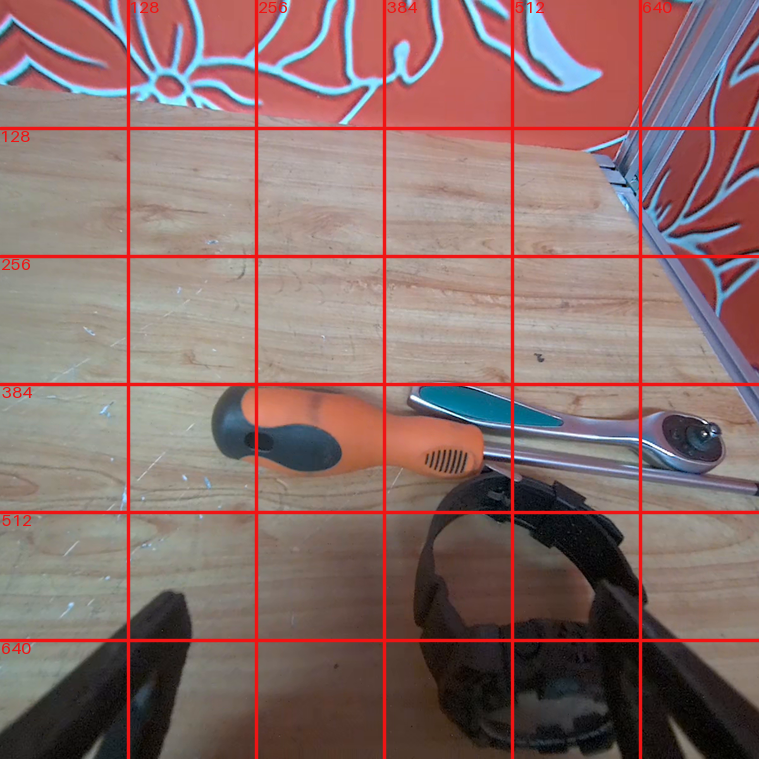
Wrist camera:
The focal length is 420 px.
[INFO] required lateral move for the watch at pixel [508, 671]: right
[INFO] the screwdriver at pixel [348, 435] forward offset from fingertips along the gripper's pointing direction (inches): 3
